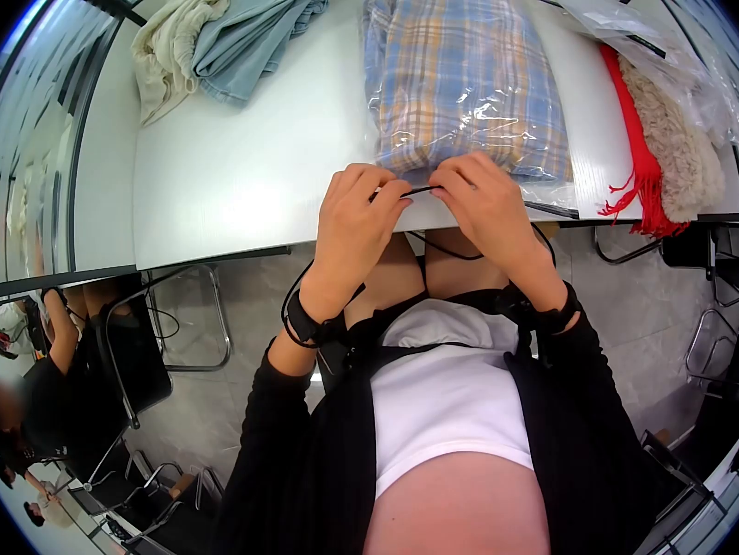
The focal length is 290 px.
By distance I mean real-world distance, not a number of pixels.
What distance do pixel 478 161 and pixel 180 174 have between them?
15.89 inches

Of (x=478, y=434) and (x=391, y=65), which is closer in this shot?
(x=478, y=434)

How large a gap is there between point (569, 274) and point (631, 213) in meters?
0.822

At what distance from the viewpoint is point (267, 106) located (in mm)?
305

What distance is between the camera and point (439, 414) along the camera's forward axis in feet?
0.666

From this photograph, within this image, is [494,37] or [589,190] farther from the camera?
[589,190]

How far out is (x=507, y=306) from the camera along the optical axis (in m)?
0.304

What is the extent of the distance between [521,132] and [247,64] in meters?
0.343

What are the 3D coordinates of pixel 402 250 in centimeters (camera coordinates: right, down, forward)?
(6.5, -5.4, 55.4)

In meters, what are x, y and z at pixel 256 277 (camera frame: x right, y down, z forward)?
(-0.495, 0.000, 1.174)

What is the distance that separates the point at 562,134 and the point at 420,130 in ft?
0.576

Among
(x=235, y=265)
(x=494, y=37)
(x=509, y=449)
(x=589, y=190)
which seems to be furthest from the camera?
(x=235, y=265)

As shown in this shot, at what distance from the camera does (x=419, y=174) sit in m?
0.284

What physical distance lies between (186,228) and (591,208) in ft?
1.854

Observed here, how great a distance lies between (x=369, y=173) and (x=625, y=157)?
37.4cm

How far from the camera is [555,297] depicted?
0.819 feet

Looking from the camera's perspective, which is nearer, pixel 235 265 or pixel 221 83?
pixel 221 83

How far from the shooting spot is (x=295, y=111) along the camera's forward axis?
305 millimetres

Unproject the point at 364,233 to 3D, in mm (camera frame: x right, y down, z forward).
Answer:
(-4, -34, 218)

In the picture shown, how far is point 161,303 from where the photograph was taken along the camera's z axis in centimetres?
120.0

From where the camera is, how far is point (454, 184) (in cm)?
22.6

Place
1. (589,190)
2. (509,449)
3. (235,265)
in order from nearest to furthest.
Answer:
(509,449) → (589,190) → (235,265)

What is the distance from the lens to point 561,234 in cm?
94.5
